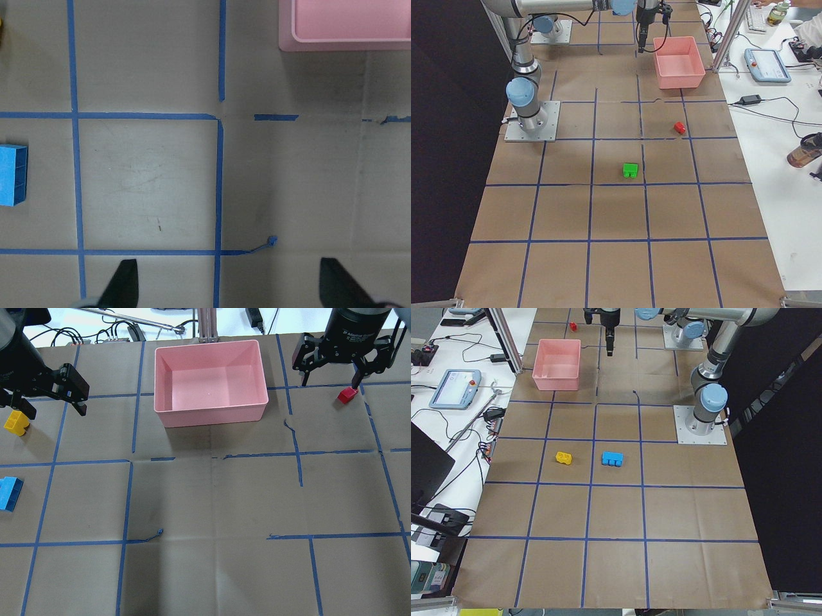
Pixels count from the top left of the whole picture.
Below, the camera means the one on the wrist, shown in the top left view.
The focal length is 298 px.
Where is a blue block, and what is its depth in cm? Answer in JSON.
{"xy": [12, 174], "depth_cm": 47.1}
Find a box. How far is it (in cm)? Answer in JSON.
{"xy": [346, 25], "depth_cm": 47.6}
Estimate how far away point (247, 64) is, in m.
0.485
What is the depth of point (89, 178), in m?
0.507
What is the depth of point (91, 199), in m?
0.512
